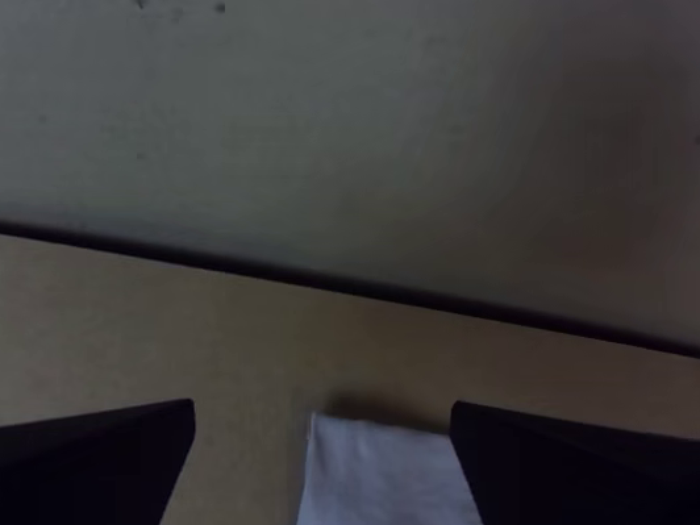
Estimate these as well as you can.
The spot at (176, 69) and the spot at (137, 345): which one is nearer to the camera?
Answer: The spot at (176, 69) is the nearer one.
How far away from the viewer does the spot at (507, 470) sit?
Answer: The camera is 80mm from the spot at (507, 470).
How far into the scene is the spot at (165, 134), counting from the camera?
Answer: The spot at (165, 134) sits about 181mm away.
